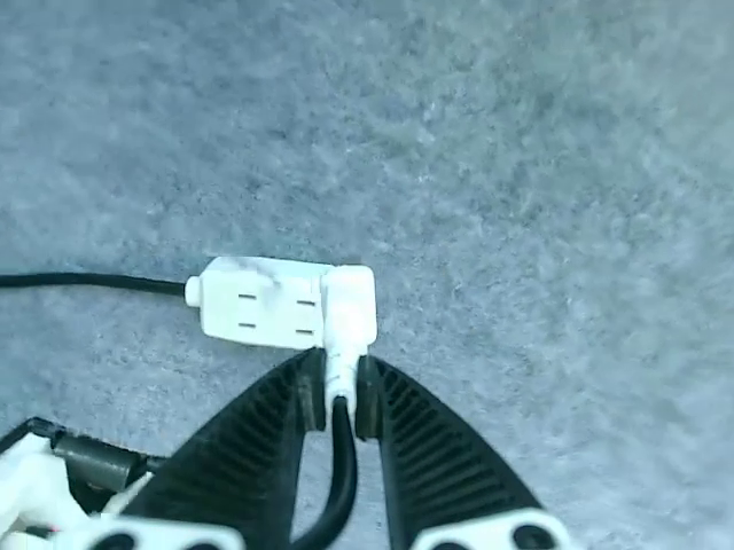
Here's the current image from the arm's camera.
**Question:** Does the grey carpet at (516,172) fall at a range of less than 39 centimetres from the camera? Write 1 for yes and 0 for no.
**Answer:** 1

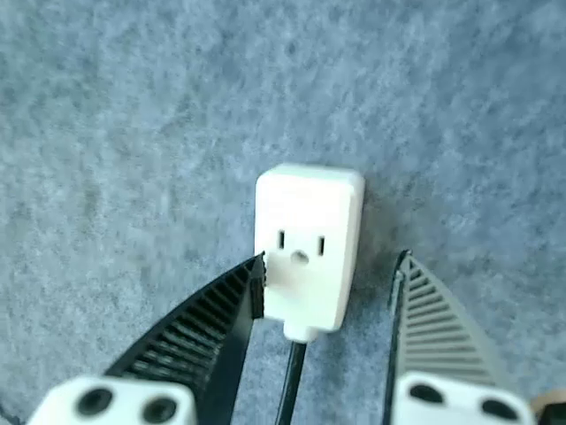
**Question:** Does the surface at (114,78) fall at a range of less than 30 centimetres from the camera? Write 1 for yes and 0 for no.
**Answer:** 1

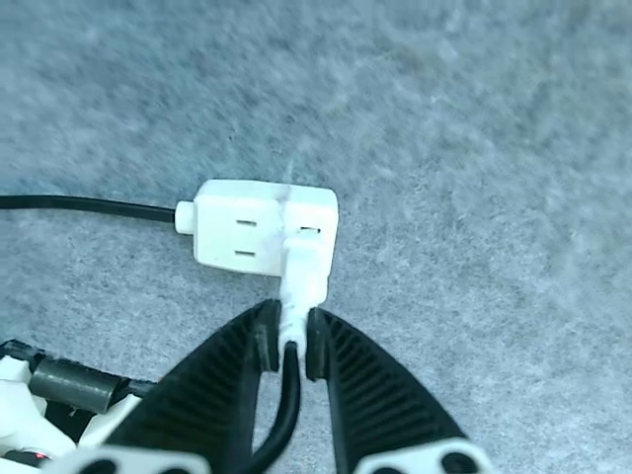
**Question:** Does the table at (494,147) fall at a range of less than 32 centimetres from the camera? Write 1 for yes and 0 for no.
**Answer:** 1

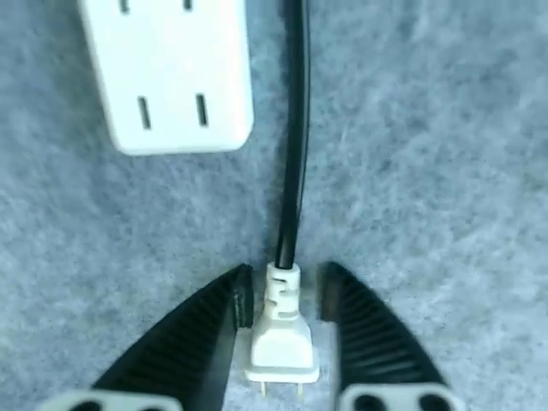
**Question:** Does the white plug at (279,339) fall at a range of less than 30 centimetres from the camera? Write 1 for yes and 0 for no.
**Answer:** 1

